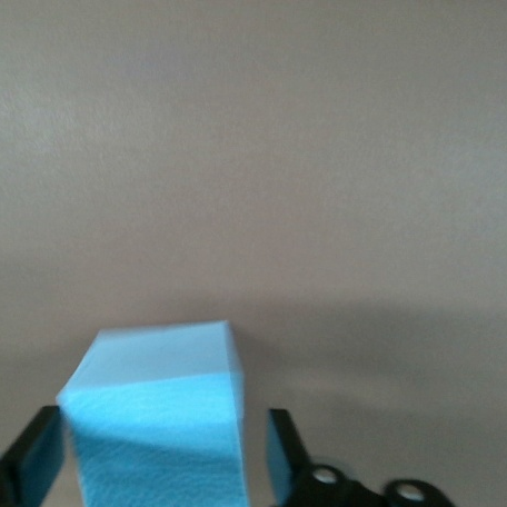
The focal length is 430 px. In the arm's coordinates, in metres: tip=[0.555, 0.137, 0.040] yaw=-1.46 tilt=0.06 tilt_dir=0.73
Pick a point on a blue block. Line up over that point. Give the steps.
Blue block: at (150, 403)
Where the gripper would land: (167, 425)
Offset right in the picture ≈ -0.002 m
Offset up in the picture ≈ 0.020 m
Picture right, in the arm's axes = (cos(yaw), sin(yaw)) = (cos(-1.46), sin(-1.46)) = (0.111, -0.994)
Picture up, in the arm's axes = (-sin(yaw), cos(yaw)) = (0.994, 0.111)
Move = offset right * picture right + offset up * picture up = -0.002 * (0.111, -0.994) + 0.020 * (0.994, 0.111) = (0.020, 0.004) m
Goal = tip + move = (0.555, 0.137) + (0.020, 0.004) = (0.575, 0.141) m
Length of the move = sqrt(0.020^2 + 0.004^2) = 0.02040 m
Lined up before moving (within 0.02 m)? 0.02040 >= 0.02, so no
